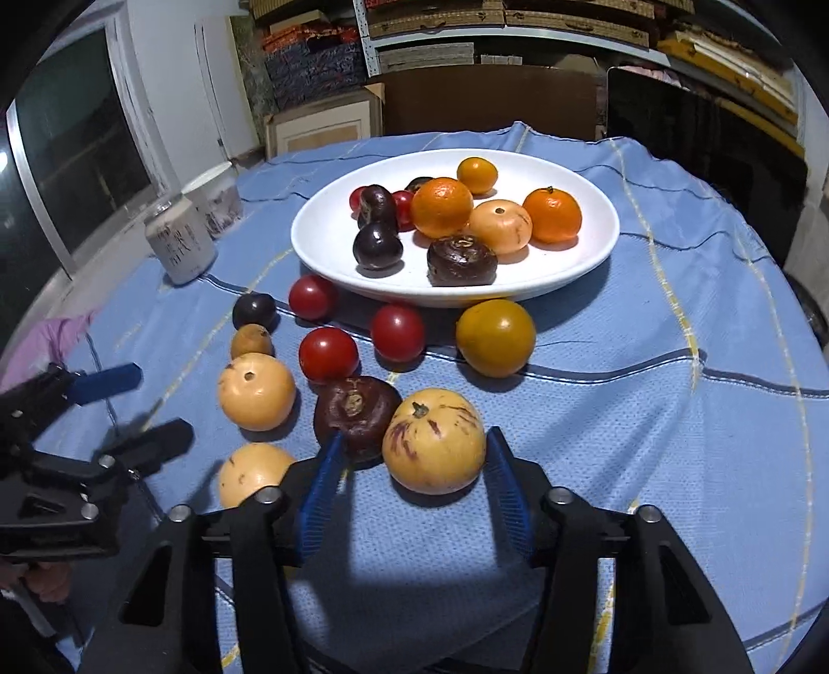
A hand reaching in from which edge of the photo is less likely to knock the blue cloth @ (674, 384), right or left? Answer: left
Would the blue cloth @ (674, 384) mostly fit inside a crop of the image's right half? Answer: yes
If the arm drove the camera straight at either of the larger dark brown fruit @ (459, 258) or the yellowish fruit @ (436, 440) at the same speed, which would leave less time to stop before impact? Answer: the yellowish fruit
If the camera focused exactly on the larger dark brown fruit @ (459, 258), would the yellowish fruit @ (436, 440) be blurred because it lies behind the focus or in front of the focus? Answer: in front of the focus
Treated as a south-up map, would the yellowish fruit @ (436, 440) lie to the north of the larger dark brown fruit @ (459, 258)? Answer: yes
